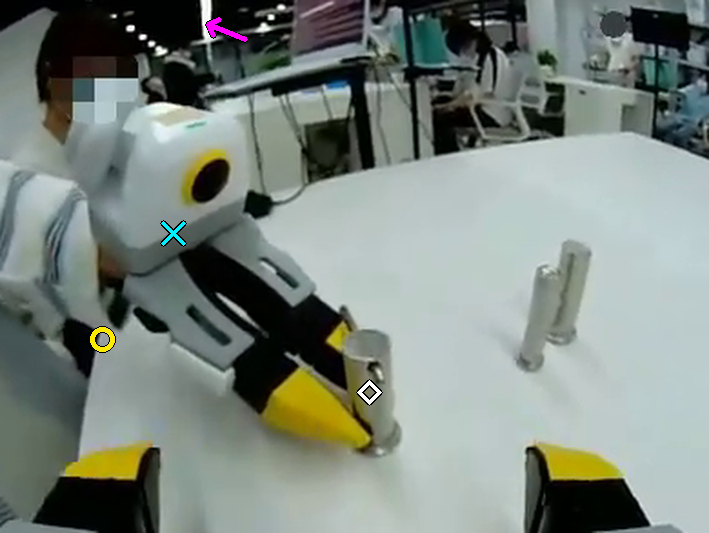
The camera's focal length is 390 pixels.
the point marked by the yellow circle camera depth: 272 mm
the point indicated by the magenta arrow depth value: 4369 mm
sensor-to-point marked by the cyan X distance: 158 mm
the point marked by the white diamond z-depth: 151 mm
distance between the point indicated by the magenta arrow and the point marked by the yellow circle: 5648 mm
